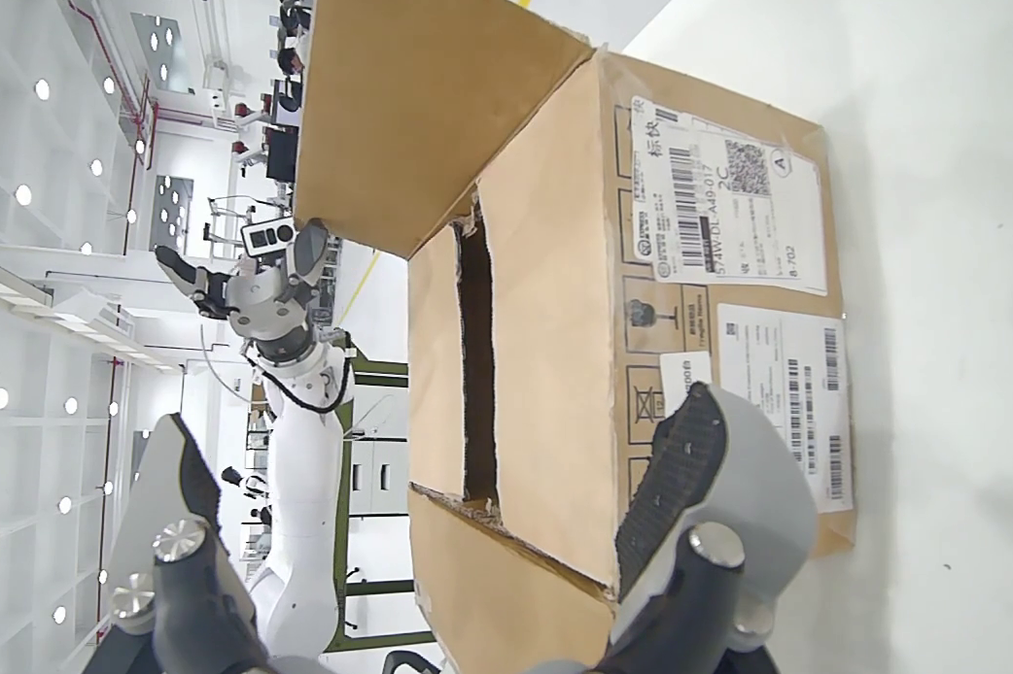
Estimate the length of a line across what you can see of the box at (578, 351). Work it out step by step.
Physical span ≈ 25.2 cm
Edges: (544, 21), (606, 609)
Span in the image = sqrt((606 - 544)^2 + (609 - 21)^2) = 591 px
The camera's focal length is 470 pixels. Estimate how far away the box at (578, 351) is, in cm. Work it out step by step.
Distance from the camera = focal length * physical span / span in the image = 470 * 25.2 / 591 = 20.0 cm
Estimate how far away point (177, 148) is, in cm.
588.1
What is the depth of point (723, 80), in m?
0.308
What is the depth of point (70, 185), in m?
5.292
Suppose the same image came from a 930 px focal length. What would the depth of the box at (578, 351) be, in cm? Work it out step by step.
Distance from the camera = focal length * physical span / span in the image = 930 * 25.2 / 591 = 39.7 cm
